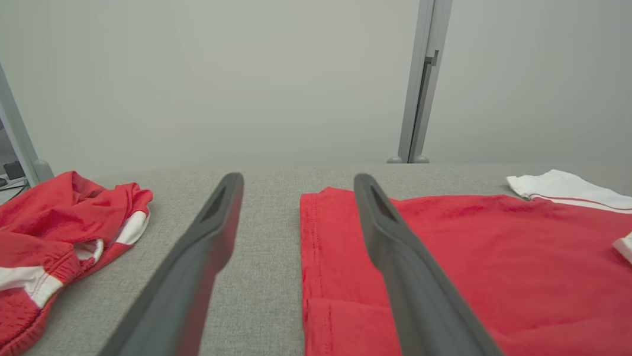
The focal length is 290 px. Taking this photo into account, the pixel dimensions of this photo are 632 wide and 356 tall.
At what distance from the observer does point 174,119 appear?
695 mm

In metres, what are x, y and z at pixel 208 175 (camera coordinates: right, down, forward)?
(-0.164, -0.004, 0.439)

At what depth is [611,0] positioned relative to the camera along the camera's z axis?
0.580 meters

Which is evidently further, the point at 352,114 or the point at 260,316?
the point at 352,114

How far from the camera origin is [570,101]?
691 mm

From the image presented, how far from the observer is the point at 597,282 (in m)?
0.244

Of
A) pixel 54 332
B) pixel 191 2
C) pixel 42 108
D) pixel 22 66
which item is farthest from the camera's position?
pixel 42 108

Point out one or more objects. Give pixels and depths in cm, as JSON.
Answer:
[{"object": "crumpled red cloth", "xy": [18, 253], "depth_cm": 21.5}]

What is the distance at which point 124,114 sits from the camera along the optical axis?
0.686 m

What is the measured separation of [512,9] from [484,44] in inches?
3.30

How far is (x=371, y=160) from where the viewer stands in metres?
0.753

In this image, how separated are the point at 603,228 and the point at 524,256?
11.7cm

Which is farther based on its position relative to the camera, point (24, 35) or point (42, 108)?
point (42, 108)

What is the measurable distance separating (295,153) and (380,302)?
1.799ft

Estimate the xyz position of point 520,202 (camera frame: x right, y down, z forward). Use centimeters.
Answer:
(22.8, 2.8, 32.7)

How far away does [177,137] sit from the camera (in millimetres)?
720

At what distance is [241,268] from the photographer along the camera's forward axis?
263mm

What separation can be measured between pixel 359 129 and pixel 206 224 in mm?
666
